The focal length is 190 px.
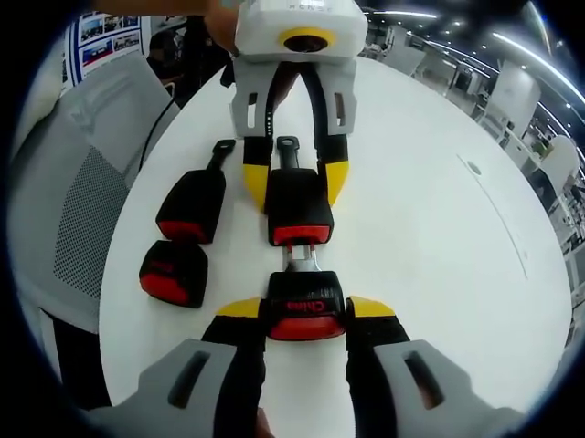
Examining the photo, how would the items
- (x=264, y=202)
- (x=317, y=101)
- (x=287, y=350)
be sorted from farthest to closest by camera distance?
(x=264, y=202) → (x=317, y=101) → (x=287, y=350)

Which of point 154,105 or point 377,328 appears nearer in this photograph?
point 377,328

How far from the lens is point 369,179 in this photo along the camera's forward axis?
0.23 meters

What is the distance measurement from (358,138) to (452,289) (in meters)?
0.25

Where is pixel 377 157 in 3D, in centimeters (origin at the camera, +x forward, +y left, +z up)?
(25.1, -11.3, 8.7)

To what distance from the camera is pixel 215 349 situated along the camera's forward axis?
5.5cm

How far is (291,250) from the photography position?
153mm

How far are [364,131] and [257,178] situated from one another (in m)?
0.22

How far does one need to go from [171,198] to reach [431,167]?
355mm

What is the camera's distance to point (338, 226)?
0.18 metres

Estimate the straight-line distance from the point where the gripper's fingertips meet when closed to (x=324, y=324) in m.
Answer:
0.03

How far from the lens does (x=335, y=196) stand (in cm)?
17.2

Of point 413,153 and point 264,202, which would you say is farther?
point 413,153

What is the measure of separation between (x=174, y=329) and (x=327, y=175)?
183mm

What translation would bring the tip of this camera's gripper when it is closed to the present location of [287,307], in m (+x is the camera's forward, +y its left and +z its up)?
(-0.015, 0.010, 0.007)

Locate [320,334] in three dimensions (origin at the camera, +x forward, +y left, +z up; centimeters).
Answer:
(10.4, -1.4, -7.2)

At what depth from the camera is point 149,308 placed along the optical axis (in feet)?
0.38

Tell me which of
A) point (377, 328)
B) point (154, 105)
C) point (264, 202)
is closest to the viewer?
point (377, 328)

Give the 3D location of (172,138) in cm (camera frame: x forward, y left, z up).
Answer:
(25.7, 21.2, 13.5)

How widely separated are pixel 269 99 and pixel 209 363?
15.7cm

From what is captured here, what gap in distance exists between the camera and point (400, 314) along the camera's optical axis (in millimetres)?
133

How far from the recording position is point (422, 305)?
0.14m

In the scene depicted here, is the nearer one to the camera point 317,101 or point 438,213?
point 317,101

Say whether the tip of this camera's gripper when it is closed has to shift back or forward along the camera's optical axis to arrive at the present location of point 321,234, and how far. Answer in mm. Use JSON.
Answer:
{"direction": "forward", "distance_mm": 25}

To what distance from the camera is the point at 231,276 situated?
0.14 meters

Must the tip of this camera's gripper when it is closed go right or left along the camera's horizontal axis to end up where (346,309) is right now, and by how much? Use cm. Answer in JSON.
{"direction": "right", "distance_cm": 2.5}

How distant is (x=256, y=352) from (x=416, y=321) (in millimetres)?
141
